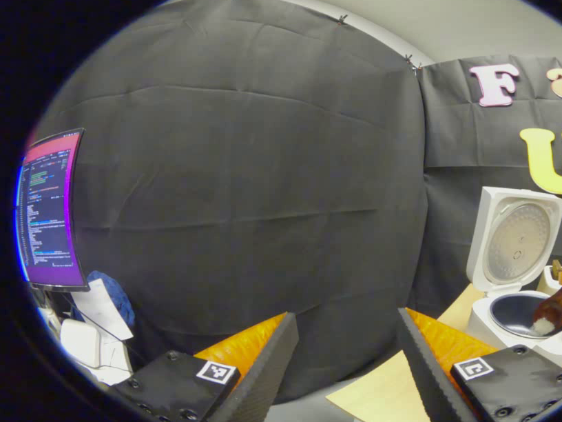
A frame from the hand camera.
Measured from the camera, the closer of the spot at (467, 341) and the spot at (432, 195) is the spot at (467, 341).
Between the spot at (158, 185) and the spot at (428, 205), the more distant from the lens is the spot at (428, 205).
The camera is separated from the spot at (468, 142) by 0.73 m.
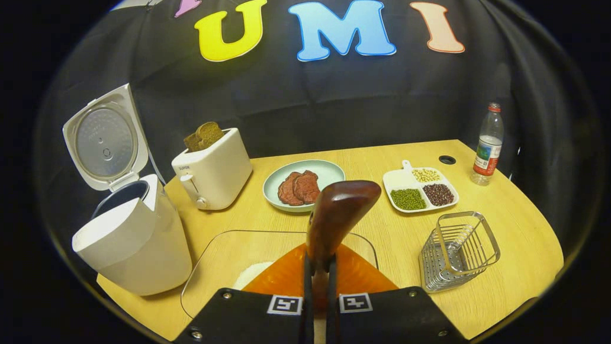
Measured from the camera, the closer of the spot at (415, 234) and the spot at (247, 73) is the spot at (415, 234).
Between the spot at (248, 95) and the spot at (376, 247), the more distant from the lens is the spot at (248, 95).
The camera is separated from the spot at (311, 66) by 0.56 m.
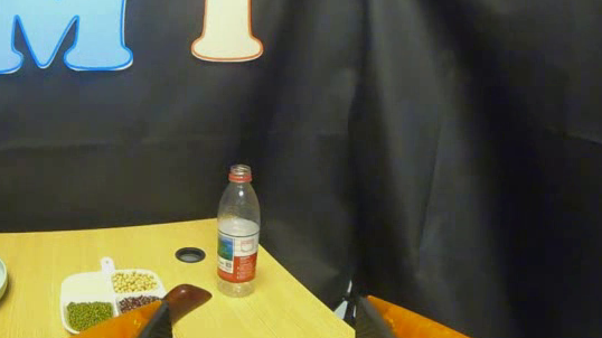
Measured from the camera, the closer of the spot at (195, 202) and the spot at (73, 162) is the spot at (73, 162).
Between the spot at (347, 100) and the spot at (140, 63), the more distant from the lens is the spot at (347, 100).
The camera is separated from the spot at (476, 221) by 0.63 m.
